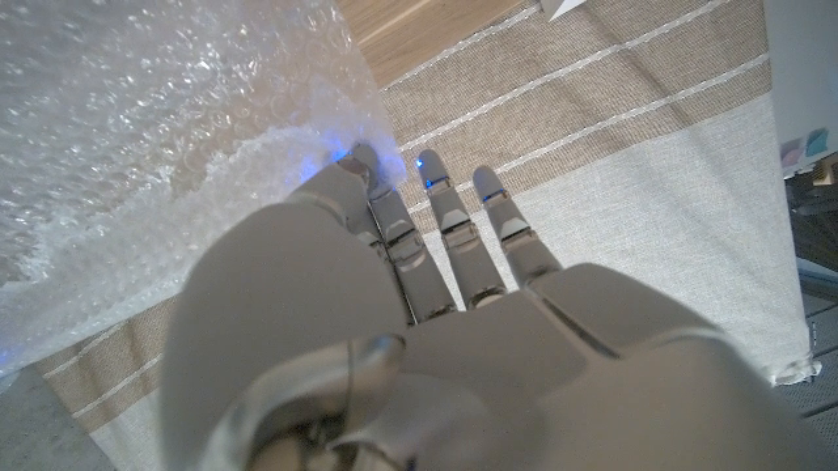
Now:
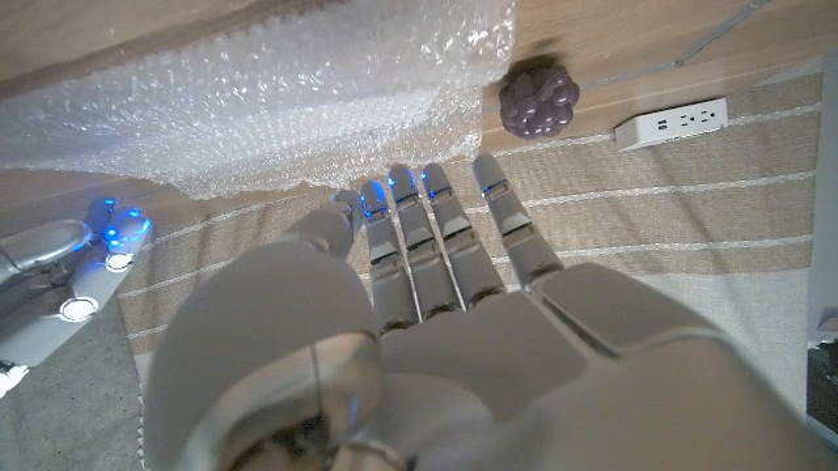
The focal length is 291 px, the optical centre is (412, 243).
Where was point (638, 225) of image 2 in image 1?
[589, 102]
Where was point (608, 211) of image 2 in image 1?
[554, 96]
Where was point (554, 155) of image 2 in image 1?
[480, 50]
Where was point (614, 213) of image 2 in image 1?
[562, 97]
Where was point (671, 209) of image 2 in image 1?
[620, 73]
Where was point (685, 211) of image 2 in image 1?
[634, 69]
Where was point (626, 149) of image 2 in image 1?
[556, 17]
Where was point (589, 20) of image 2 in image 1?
out of view
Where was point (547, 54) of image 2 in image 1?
out of view
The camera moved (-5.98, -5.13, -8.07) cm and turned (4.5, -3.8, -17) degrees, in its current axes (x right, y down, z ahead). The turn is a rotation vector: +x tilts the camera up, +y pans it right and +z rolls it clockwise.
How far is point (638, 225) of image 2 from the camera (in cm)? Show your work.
In image 1: (589, 102)
Lens distortion: small, but non-square pixels can throw off triangulation
Depth by eye: about 59.5 cm
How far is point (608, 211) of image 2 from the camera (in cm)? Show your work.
In image 1: (554, 96)
Lens distortion: small, but non-square pixels can throw off triangulation
Depth by eye: about 60.3 cm
